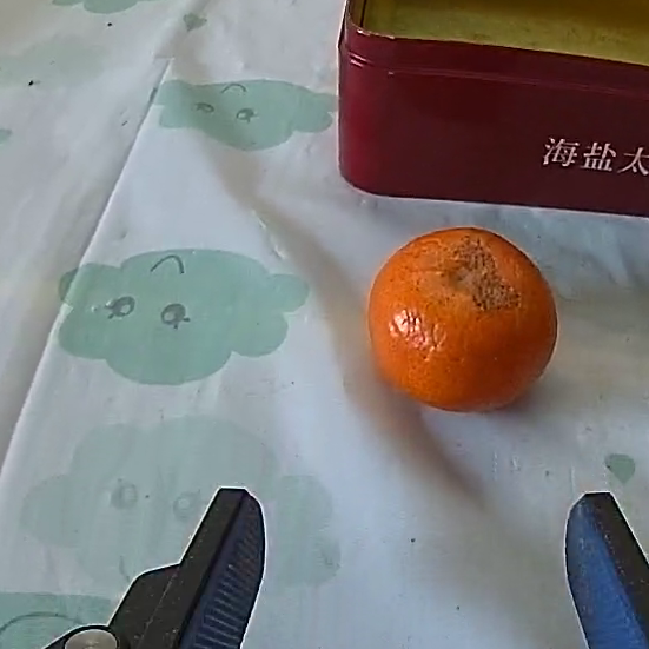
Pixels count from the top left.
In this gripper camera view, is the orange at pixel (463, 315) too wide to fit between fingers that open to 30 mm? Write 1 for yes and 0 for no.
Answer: 1
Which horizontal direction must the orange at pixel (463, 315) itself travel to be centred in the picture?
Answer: left
